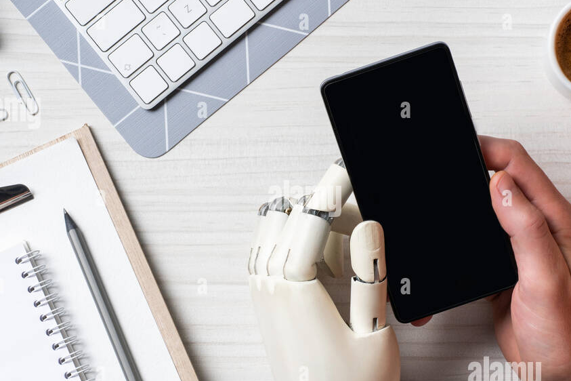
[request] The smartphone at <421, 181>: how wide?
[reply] About 0.069 m.
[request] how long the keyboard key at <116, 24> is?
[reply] About 0.032 m.
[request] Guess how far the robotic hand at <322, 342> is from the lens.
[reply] About 0.468 m.
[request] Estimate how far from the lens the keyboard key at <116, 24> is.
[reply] About 0.509 m.
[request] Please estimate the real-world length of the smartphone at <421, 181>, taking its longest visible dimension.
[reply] About 0.133 m.
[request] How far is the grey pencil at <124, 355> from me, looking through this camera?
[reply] About 0.503 m.
